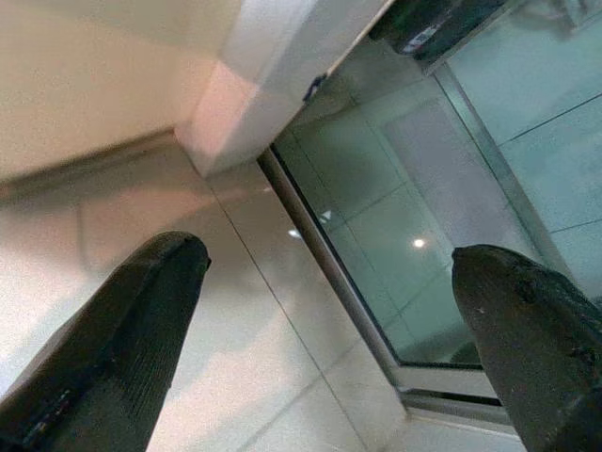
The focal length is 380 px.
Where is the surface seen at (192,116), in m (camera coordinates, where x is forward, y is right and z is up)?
(0.735, -0.213, 0.200)

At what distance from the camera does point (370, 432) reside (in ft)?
2.679

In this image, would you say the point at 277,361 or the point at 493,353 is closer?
the point at 493,353

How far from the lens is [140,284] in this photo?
0.070m

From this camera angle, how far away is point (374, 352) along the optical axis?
2.799ft

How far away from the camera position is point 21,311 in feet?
1.996

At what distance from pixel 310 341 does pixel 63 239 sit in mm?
535

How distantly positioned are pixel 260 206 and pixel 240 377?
1.217 ft

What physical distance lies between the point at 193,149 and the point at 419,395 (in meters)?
0.695

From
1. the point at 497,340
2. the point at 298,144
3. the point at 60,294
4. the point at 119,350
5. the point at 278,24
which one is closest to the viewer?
the point at 119,350

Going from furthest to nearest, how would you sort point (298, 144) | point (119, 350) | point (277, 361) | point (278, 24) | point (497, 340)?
1. point (298, 144)
2. point (277, 361)
3. point (278, 24)
4. point (497, 340)
5. point (119, 350)

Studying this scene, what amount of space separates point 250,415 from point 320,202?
2.239ft

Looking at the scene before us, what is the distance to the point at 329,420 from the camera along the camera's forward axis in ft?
2.734

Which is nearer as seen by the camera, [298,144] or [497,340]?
[497,340]

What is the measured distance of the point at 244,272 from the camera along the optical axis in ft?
2.745

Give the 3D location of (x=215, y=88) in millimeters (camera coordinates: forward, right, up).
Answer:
(624, -142, 216)

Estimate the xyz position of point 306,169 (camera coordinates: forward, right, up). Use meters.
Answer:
(1.245, 0.012, 0.166)

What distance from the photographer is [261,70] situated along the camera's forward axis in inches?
21.43

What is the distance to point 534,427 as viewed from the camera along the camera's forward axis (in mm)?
72

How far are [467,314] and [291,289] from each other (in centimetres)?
78.5

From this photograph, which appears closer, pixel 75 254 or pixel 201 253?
pixel 201 253

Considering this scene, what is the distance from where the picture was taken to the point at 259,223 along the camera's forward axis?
0.876 m

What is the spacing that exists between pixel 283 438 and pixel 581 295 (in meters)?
0.827
